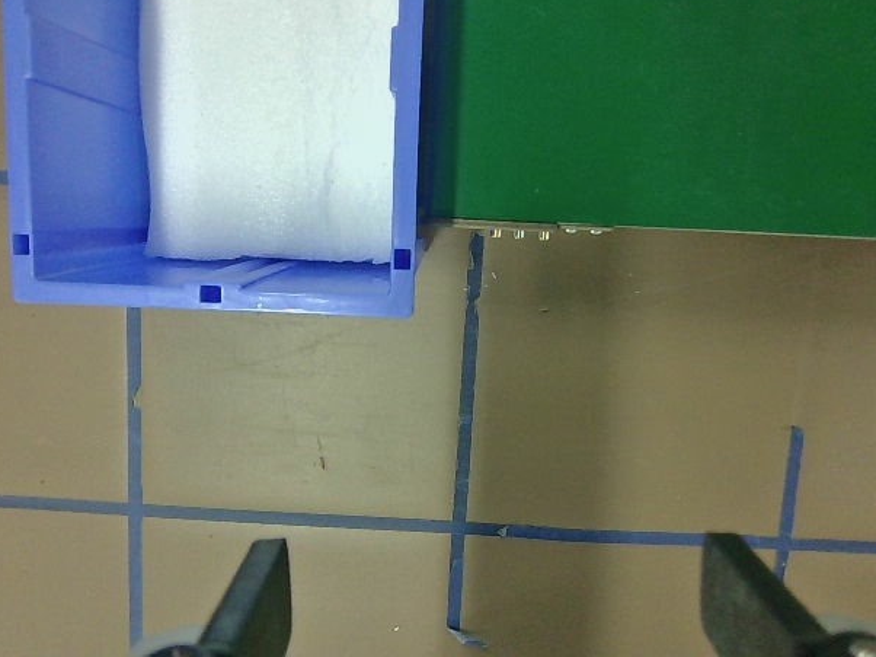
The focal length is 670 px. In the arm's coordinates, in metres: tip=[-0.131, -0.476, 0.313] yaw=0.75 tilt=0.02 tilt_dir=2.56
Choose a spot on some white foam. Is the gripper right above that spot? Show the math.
White foam: at (267, 51)
Where the gripper would land: (460, 346)
Gap right in the image ≈ -0.117 m
Gap up in the image ≈ 0.194 m
Image right, in the arm's axes = (cos(yaw), sin(yaw)) = (cos(0.75), sin(0.75)) = (0.732, 0.682)
Image up, in the arm's axes = (-sin(yaw), cos(yaw)) = (-0.682, 0.732)
Move = gap right × image right + gap up × image up = -0.117 × (0.732, 0.682) + 0.194 × (-0.682, 0.732) = (-0.218, 0.062) m
Target = tip + move = (-0.131, -0.476) + (-0.218, 0.062) = (-0.349, -0.414) m
Distance to move = √((-0.218)² + 0.062²) = 0.227 m
Lined up (within 0.02 m)? 0.227 ≥ 0.02, so no
